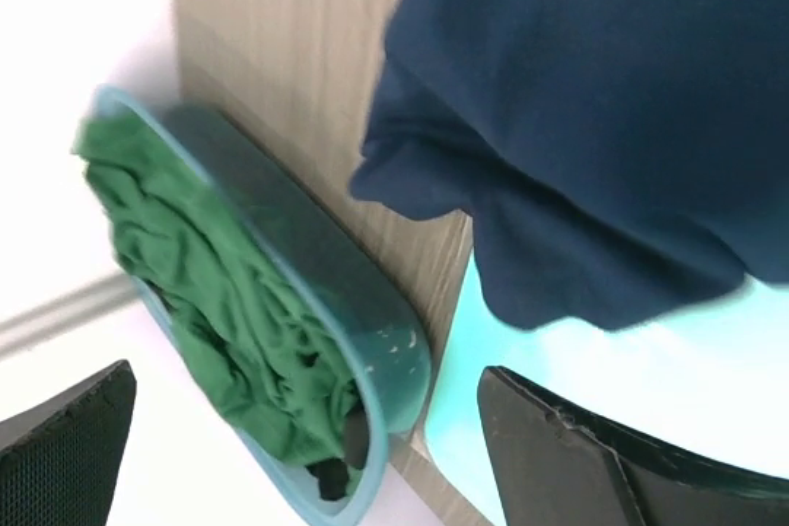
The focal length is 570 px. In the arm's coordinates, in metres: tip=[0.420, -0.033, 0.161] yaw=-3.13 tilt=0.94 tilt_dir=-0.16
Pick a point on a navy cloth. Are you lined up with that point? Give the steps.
Navy cloth: at (581, 98)
Spot straight below the gripper: (550, 238)
Error right in the picture: about 0.008 m
Error up in the picture: about 0.057 m
Picture right, in the arm's axes = (cos(yaw), sin(yaw)) = (cos(-3.13), sin(-3.13)) = (-1.000, -0.012)
Picture up, in the arm's axes = (-sin(yaw), cos(yaw)) = (0.012, -1.000)
Move = error right * picture right + error up * picture up = 0.008 * (-1.000, -0.012) + 0.057 * (0.012, -1.000) = (-0.007, -0.057) m
Target = tip + move = (0.420, -0.033) + (-0.007, -0.057) = (0.413, -0.090) m
Distance to move = sqrt((-0.007)^2 + (-0.057)^2) = 0.057 m
Lined up (within 0.02 m)? 0.057 >= 0.02, so no
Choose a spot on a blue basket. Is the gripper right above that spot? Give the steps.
Blue basket: at (376, 331)
Spot straight below the gripper: (550, 238)
Error right in the picture: about -0.085 m
Error up in the picture: about -0.119 m
Picture right, in the arm's axes = (cos(yaw), sin(yaw)) = (cos(-3.13), sin(-3.13)) = (-1.000, -0.012)
Picture up, in the arm's axes = (-sin(yaw), cos(yaw)) = (0.012, -1.000)
Move = error right * picture right + error up * picture up = -0.085 * (-1.000, -0.012) + (-0.119) * (0.012, -1.000) = (0.084, 0.120) m
Target = tip + move = (0.420, -0.033) + (0.084, 0.120) = (0.504, 0.087) m
Distance to move = sqrt(0.084^2 + 0.120^2) = 0.146 m
Lined up (within 0.02 m)? 0.146 >= 0.02, so no
